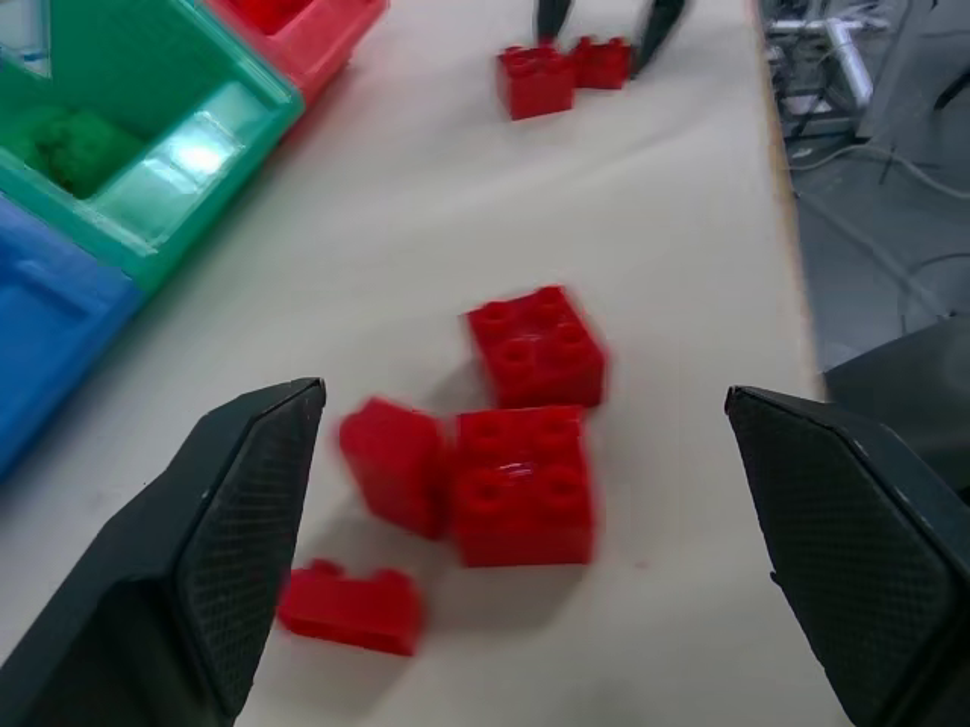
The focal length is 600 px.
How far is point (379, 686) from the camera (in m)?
0.125
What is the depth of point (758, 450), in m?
0.093
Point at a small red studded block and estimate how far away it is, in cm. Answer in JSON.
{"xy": [520, 500], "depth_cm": 12.9}
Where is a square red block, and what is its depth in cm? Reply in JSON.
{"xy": [391, 446], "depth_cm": 13.5}
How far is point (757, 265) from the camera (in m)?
0.195
